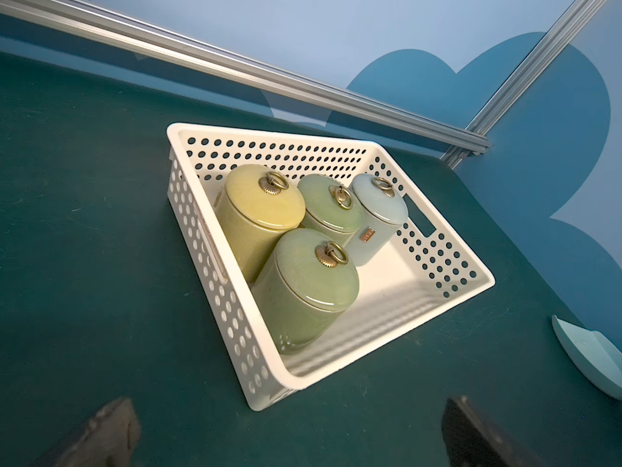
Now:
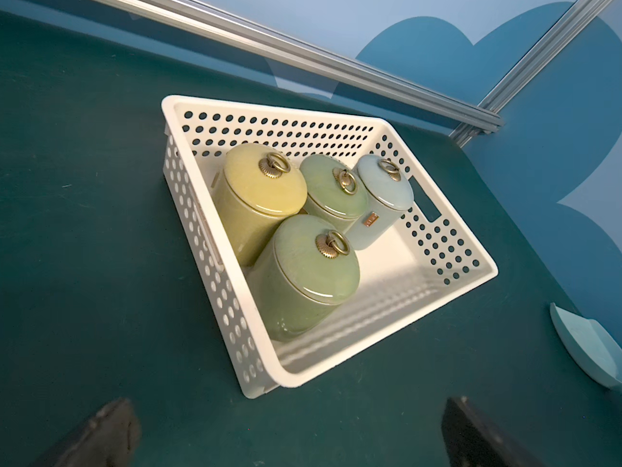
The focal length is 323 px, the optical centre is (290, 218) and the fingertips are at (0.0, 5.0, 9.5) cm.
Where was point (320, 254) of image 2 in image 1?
[320, 263]
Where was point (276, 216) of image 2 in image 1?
[277, 230]
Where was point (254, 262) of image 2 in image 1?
[256, 278]
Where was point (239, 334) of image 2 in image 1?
[244, 345]
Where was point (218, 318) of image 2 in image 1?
[223, 332]
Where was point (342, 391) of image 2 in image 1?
[347, 404]
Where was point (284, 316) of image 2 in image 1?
[287, 329]
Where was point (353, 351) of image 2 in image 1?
[357, 355]
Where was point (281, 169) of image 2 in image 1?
[280, 186]
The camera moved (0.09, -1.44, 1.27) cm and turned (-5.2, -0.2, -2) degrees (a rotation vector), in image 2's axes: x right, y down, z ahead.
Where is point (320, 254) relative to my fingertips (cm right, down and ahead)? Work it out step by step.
Same point in image 1: (320, 263)
Lens distortion: small
With the camera's turn undone = (320, 263) rotated by (5.2, 0.2, 2) degrees = (320, 234)
Parallax in y = 234 - 254 = -20 px
Pixels from centre = 234 - 218 = 16 px
Depth = (focal length * move down - pixels from centre * move ahead) / parallax = (323 * (-1.44) - 16 * 1.27) / (-20) = (-465.12 - 20.32) / (-20) = -485.44 / (-20) = 24.3 cm
Right of the camera ≈ 2.3 cm
Down from the camera ≈ 2.5 cm
From the fingertips = (right, down, depth) - fingertips = (2.3, 2.5, 24.3) - (0.0, 5.0, 9.5) = (2.3, -2.5, 14.8) cm
Is that point where the fingertips would close? no
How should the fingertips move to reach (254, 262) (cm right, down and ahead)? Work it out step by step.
Same point in image 1: (256, 278)
Lens distortion: small, but non-square pixels can throw off triangulation
Estimated depth ≈ 30.9 cm
Right of the camera ≈ -3.4 cm
Down from the camera ≈ 3.9 cm
From the fingertips = (right, down, depth) - fingertips = (-3.4, 3.9, 30.9) - (0.0, 5.0, 9.5) = (-3.4, -1.1, 21.4) cm
Is that point where the fingertips would close? no
